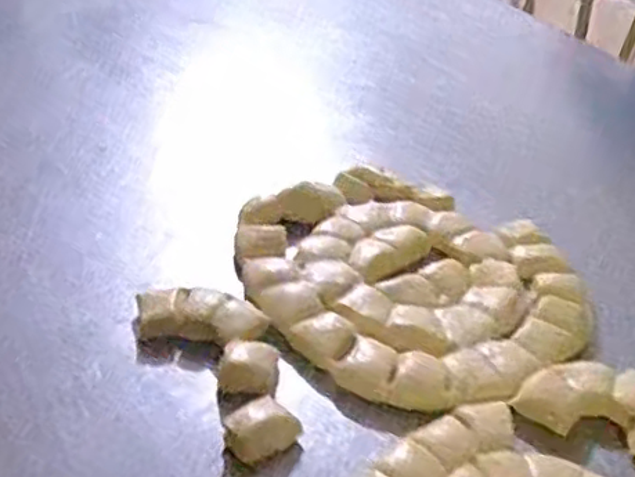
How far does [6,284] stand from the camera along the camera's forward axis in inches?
48.78

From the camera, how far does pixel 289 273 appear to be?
0.714m

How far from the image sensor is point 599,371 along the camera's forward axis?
621mm

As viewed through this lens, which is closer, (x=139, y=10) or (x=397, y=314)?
(x=397, y=314)

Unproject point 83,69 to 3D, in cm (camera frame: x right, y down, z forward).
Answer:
(-37.6, -27.2, 126.7)

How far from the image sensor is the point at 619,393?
606 mm

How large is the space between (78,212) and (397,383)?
0.827 m

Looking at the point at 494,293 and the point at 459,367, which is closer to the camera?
the point at 459,367

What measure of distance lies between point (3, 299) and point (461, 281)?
803 mm

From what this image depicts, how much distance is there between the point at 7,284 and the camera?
1.240m

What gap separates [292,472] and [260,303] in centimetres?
15.9

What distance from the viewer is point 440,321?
665mm

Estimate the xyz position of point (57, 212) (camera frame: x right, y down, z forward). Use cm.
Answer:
(-41.9, -4.2, 126.9)

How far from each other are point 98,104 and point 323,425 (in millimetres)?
849

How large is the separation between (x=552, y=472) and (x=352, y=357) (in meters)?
0.172

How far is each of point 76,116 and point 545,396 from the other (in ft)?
3.072

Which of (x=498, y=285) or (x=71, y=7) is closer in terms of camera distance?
(x=498, y=285)

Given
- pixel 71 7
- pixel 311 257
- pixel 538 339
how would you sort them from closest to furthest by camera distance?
1. pixel 538 339
2. pixel 311 257
3. pixel 71 7

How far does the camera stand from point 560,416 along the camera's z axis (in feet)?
1.945

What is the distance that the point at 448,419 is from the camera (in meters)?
0.567

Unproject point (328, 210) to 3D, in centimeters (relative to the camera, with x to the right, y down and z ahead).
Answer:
(1.1, -2.8, 79.8)

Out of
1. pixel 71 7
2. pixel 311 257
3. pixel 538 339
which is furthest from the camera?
pixel 71 7

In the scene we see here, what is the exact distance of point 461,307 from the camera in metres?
0.680
